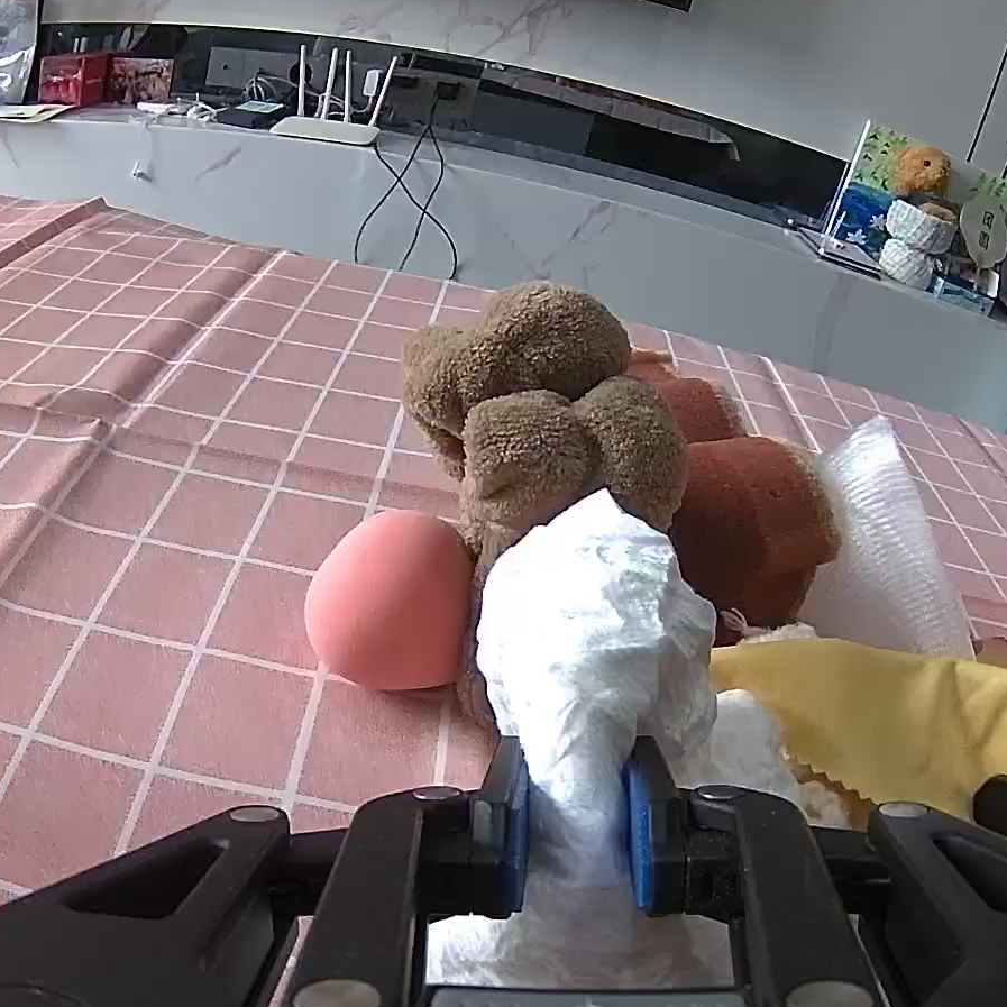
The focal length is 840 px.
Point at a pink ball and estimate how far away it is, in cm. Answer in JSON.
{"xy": [386, 612], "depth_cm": 21.7}
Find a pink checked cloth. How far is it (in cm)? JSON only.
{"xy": [24, 475], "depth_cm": 26.9}
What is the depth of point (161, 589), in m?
0.246
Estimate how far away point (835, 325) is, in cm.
149.0
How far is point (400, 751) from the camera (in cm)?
22.5
